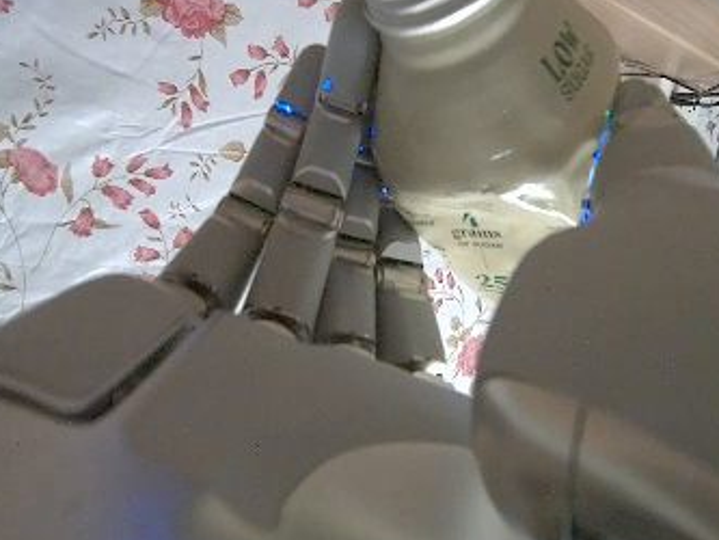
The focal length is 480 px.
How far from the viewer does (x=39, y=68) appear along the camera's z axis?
386 millimetres

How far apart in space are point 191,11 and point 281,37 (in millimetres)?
90

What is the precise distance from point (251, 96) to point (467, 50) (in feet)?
1.36

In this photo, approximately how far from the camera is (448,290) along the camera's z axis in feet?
2.28

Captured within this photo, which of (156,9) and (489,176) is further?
(156,9)

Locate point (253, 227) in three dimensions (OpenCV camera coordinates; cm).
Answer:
(-2.4, -0.9, 10.8)

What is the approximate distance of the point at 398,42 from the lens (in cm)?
10.9

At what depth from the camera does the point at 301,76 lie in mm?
129

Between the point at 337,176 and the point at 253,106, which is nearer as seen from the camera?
the point at 337,176

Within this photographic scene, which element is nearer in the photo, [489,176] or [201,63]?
[489,176]

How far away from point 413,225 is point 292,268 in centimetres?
4.4

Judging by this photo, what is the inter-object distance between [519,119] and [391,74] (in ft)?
0.11

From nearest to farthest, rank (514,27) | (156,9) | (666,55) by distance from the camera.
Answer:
1. (514,27)
2. (156,9)
3. (666,55)

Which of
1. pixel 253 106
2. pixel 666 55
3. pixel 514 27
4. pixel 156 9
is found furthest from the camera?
pixel 666 55

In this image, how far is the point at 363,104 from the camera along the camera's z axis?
0.12 m

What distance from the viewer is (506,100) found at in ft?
0.34

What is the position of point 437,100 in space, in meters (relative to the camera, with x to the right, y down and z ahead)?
(0.018, -0.037, 0.110)

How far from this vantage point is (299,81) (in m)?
0.13

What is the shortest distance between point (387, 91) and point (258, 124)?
39.9 cm

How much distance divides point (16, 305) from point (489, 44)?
478mm

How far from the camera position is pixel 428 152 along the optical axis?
0.379 feet

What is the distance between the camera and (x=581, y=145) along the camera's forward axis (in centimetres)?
10.7

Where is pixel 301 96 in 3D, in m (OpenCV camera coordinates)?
(-0.016, -0.044, 0.126)
